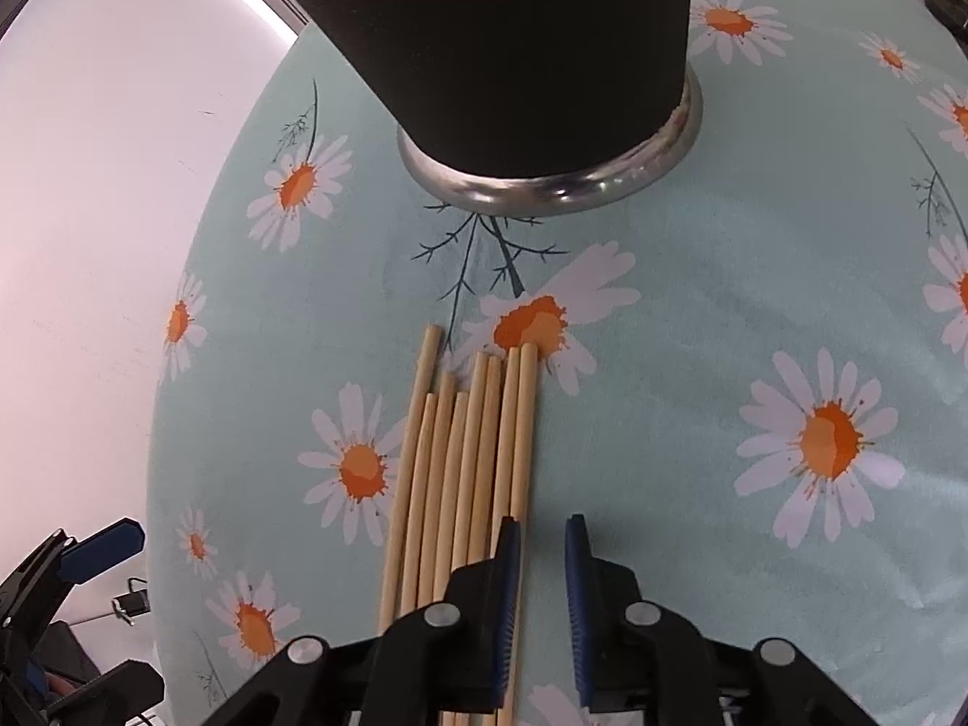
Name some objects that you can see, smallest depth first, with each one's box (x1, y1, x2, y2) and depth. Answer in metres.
- wooden chopstick: [416, 372, 456, 607]; 0.138 m
- wooden chopstick: [398, 394, 437, 617]; 0.139 m
- wooden chopstick: [377, 325, 443, 634]; 0.140 m

